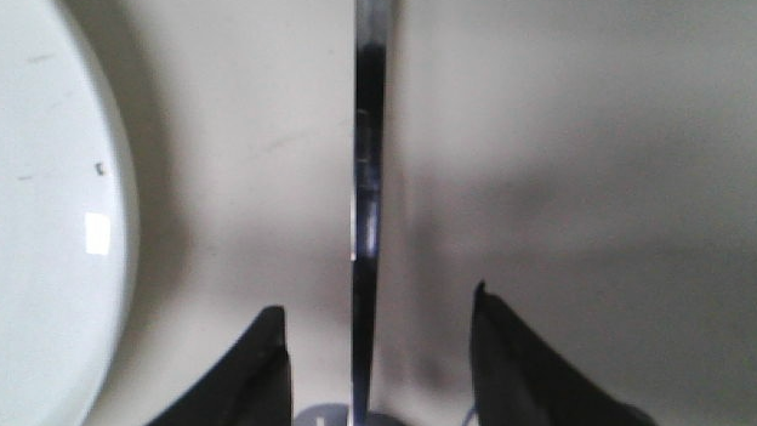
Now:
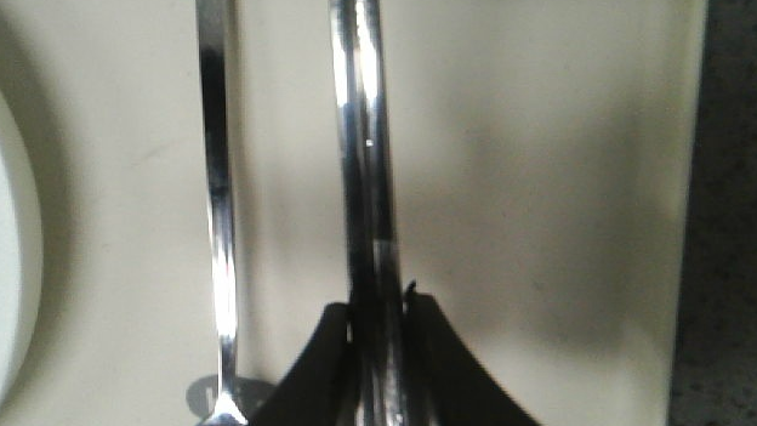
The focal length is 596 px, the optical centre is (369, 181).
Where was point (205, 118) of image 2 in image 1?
[350, 105]
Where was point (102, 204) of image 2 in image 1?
[211, 200]
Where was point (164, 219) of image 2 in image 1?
[286, 222]
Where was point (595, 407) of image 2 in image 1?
out of view
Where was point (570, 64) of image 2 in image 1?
out of view
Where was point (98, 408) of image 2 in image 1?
out of view
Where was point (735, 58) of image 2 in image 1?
out of view
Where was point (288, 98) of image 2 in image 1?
[452, 87]
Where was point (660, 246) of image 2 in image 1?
out of view
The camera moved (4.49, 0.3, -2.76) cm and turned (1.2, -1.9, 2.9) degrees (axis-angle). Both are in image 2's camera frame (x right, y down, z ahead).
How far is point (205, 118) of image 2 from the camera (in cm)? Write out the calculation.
Match in image 1: (350, 105)
Lens distortion: small
With the camera's turn undone = (350, 105) rotated by (-1.2, 1.9, -2.9) degrees = (366, 118)
Disparity in x = 366 - 205 = 161 px
Pixels from centre = 366 - 369 = -3 px
Depth = (focal length · move right - pixels from centre · move ahead) / disparity = (596 · 4.49 - (-3) · (-2.76)) / 161 = (2676.04 - 8.28) / 161 = 2667.76 / 161 = 16.6 cm
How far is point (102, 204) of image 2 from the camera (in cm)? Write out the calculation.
Match in image 1: (211, 200)
Lens distortion: small
With the camera's turn undone = (211, 200) rotated by (-1.2, 1.9, -2.9) degrees = (233, 220)
Disparity in x = 233 - 102 = 131 px
Pixels from centre = 233 - 369 = -136 px
Depth = (focal length · move right - pixels from centre · move ahead) / disparity = (596 · 4.49 - (-136) · (-2.76)) / 131 = (2676.04 - 375.36) / 131 = 2300.68 / 131 = 17.6 cm
